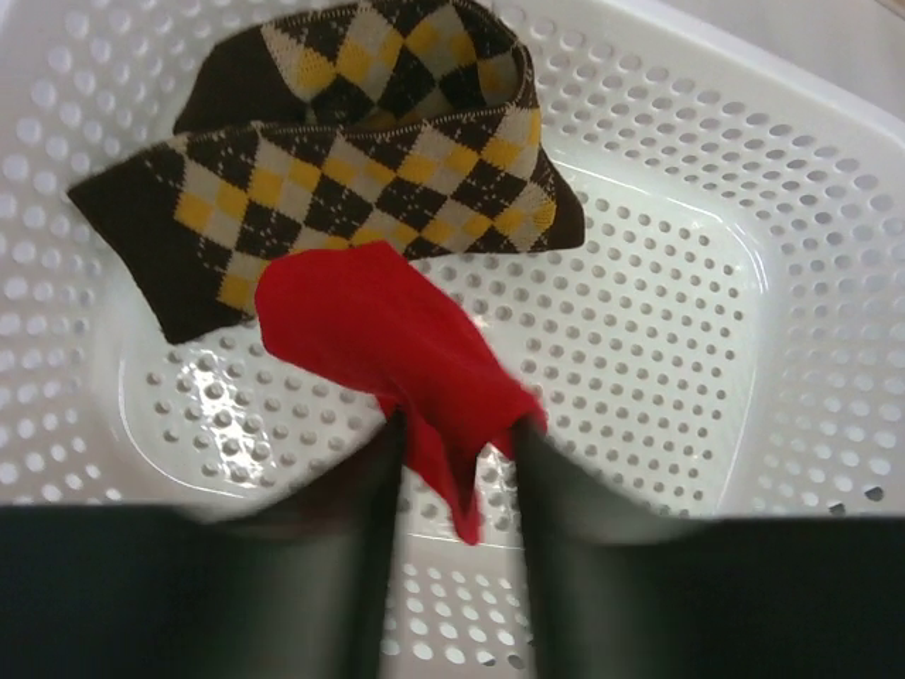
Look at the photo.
Pushing the loose red sock seen at 383,333 to the perforated basket seen at 792,355 moves it, in depth from the camera, farther
The sideways direction that takes the gripper toward the perforated basket seen at 792,355 is right.
Left/right direction to push the perforated basket seen at 792,355 to the loose red sock seen at 383,333: left.
